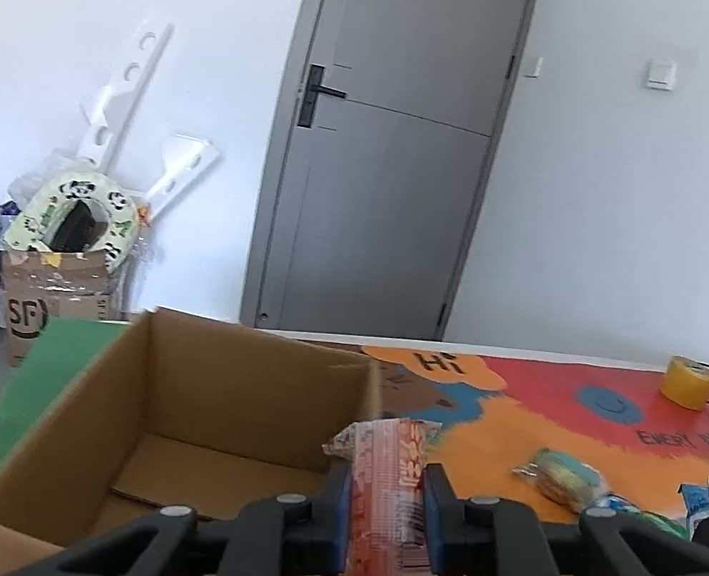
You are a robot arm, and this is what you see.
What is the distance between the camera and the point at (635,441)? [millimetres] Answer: about 483 mm
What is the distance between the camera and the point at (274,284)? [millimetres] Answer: about 1956 mm
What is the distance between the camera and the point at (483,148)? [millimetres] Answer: about 1959 mm
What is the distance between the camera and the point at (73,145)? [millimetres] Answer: about 1585 mm
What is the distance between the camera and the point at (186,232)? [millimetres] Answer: about 1794 mm
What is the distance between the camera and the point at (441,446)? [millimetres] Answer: about 414 mm
